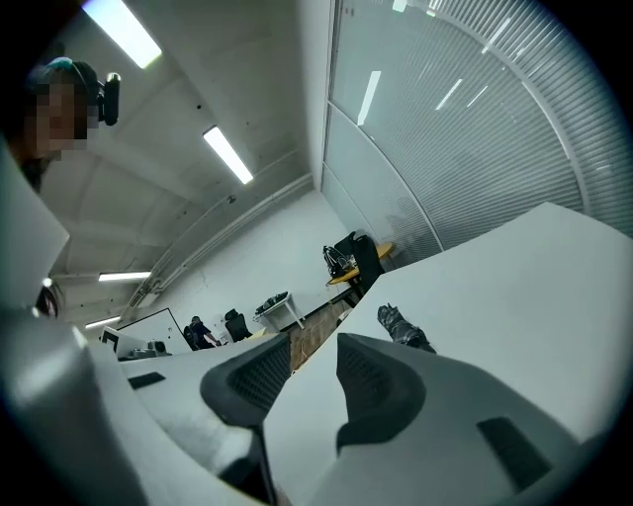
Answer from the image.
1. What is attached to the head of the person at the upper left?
It is a dark head-mounted device, perhaps a camera or headlamp.
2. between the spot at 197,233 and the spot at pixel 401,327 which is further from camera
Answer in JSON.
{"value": "spot at 197,233"}
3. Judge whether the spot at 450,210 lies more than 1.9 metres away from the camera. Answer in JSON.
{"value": false}
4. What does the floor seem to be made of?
The floor looks like brown wood or a wood-look material.
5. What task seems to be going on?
Unclear; possibly handling a dark object on a table
